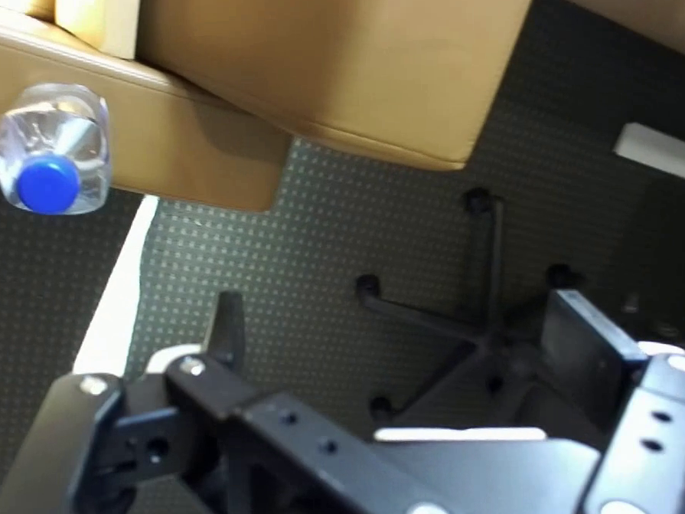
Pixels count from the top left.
How much farther away does the surface at 656,227 sit than the surface at 494,439 in cm? Format: JSON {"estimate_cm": 160.6}
I'm trying to tell which is farther from the camera, the surface at 582,374 or the surface at 33,416. Format: JSON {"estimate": "surface at 33,416"}
the depth at the surface at 367,214 in cm? Format: JSON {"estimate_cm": 134.8}
From where this photo was taken, how far away is the surface at 525,494 in cm? Format: JSON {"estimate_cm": 8.7}
From this vantage point, how far off is the surface at 217,454 in cm? Format: JSON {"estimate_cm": 11.2}
Estimate the distance that separates the surface at 582,374 and the surface at 217,454. Measure in cm. Format: JSON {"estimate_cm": 9.3}
